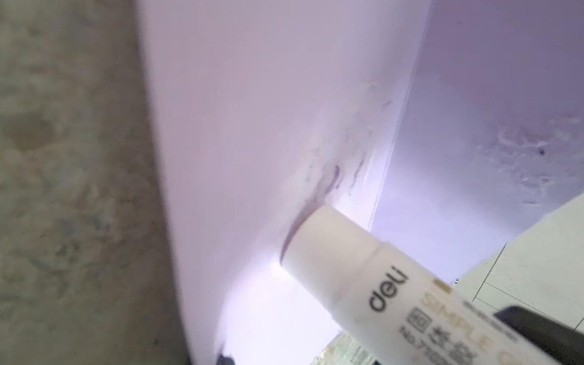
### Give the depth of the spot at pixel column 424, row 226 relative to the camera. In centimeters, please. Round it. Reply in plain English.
Approximately 16 cm.

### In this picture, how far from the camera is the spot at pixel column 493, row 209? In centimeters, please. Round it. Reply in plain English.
14 cm.

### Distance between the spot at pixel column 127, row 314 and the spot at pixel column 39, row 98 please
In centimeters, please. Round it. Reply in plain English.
Roughly 4 cm.

